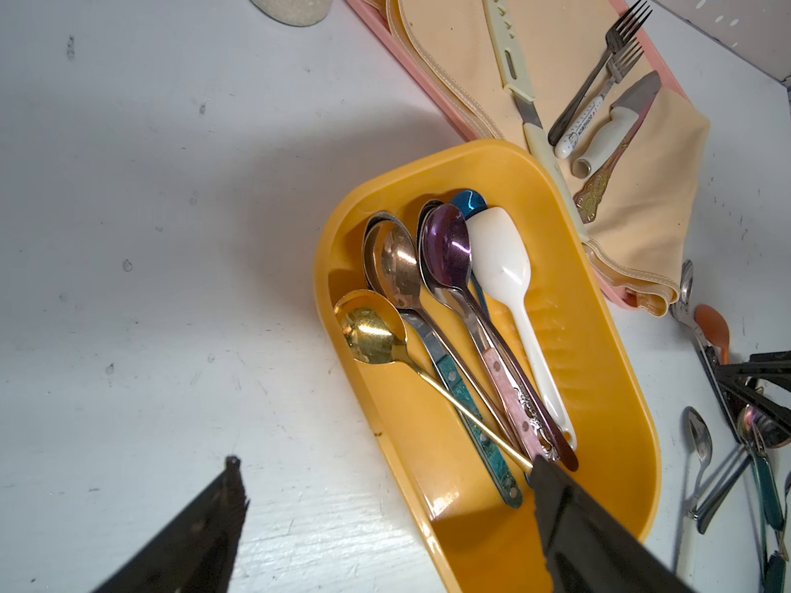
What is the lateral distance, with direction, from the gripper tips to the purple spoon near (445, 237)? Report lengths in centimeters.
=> right by 3.6 cm
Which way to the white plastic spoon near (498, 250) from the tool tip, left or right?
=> right
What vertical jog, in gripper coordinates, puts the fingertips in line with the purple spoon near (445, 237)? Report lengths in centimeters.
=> up by 2.1 cm
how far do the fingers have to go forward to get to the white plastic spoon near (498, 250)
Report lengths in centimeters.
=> 15.6 cm
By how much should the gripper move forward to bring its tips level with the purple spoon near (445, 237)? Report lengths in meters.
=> 0.140 m
